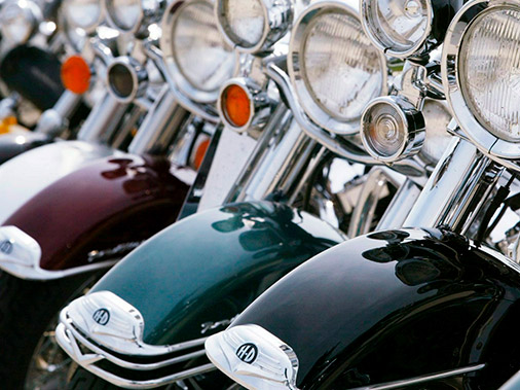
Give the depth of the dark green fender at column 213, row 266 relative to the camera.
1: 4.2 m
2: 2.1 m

2

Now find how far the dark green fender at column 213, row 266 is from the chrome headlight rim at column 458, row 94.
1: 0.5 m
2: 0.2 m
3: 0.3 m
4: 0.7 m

1

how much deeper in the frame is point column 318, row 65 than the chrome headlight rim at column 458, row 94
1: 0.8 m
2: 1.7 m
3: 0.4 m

3

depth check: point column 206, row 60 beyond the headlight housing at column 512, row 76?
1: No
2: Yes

2

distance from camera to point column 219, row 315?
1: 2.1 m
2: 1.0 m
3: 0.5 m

1

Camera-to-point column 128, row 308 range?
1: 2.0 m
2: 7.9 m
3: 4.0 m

1

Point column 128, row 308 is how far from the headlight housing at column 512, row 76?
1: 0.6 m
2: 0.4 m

1

